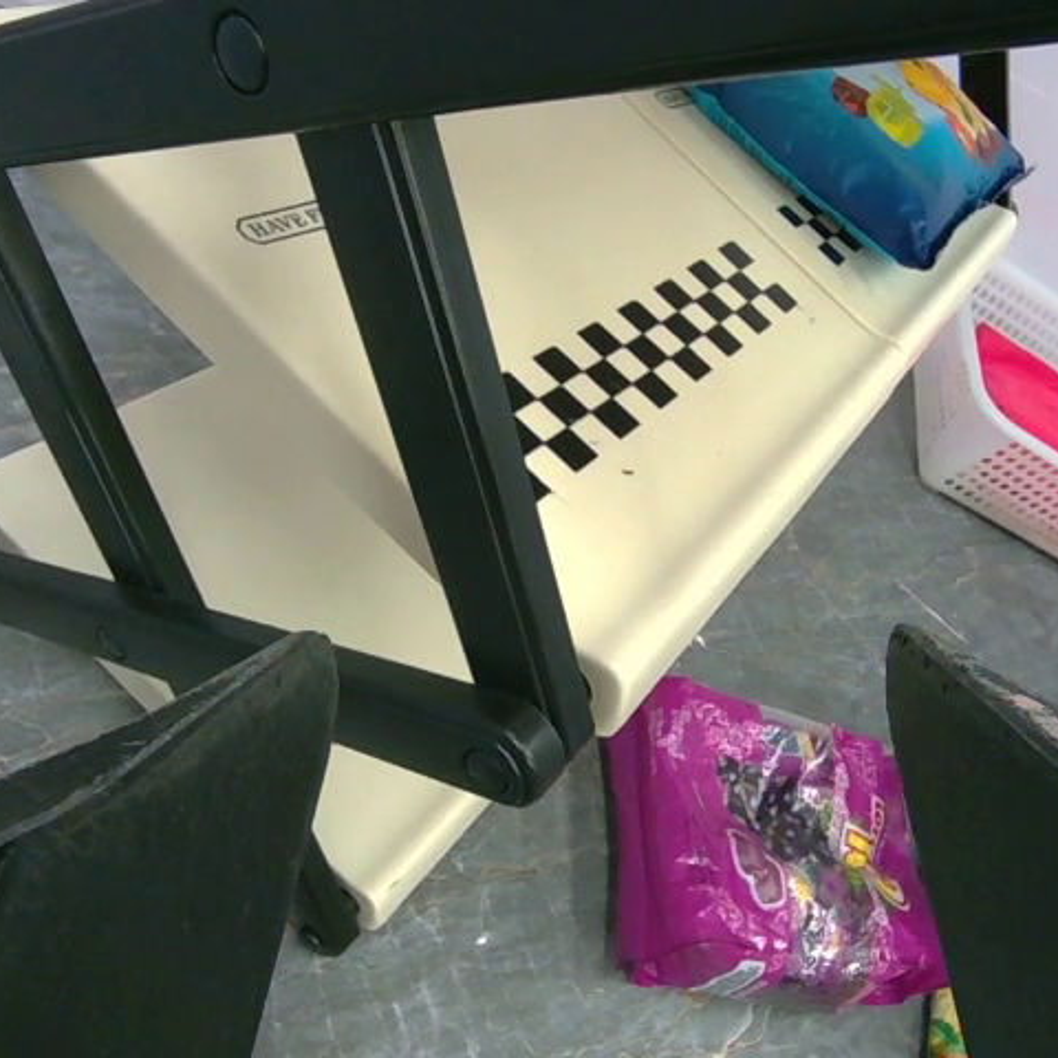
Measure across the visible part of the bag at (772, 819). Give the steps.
Actual span ~ 12.8 cm
Opposite edges: (766, 715), (784, 990)
Span in pixels = sqrt((784 - 766)**2 + (990 - 715)**2) = 276 px
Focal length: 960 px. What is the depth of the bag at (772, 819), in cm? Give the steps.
Distance = focal length * actual span / span in pixels = 960 * 12.8 / 276 = 44.5 cm
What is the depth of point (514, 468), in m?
0.194
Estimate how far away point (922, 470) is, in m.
0.780
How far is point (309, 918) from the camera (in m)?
0.361
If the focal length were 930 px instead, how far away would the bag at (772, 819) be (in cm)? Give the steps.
Distance = focal length * actual span / span in pixels = 930 * 12.8 / 276 = 43.1 cm
